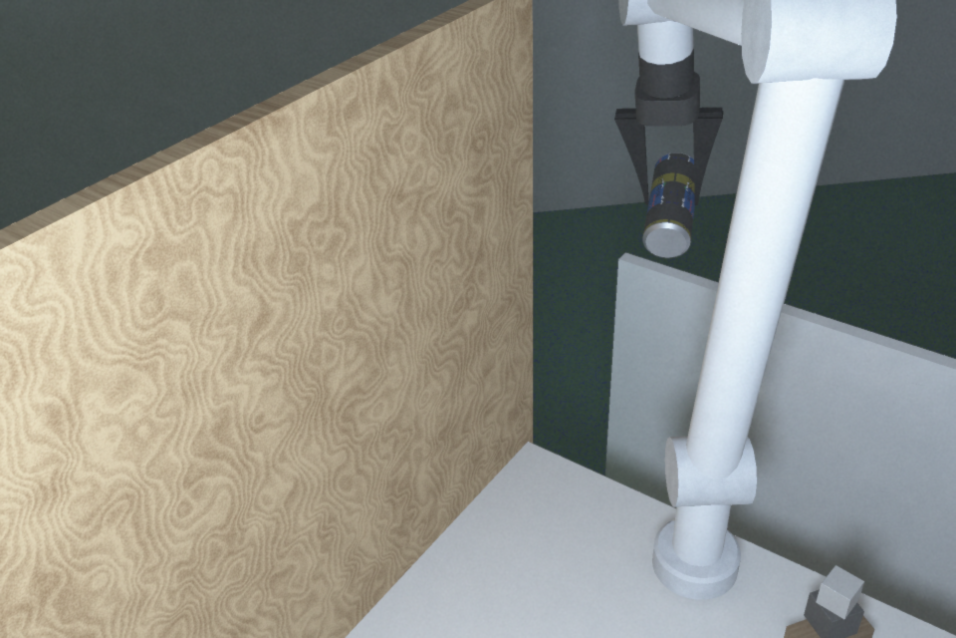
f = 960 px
The front-to-back separation from the can at 670,206 back to the surface at 606,234 is 235 centimetres.
The camera depth at the block at 839,592 is 92 centimetres.
The z-distance from the camera to the surface at 707,72 is 333 centimetres.
The camera sees the surface at 352,182 at a depth of 78 centimetres.
By my estimate, the surface at 842,418 is 126 centimetres from the camera.
From where the picture was taken, the surface at 725,518 is about 99 centimetres away.
Looking at the surface at 656,495 and the surface at 676,541, the one further back is the surface at 656,495.
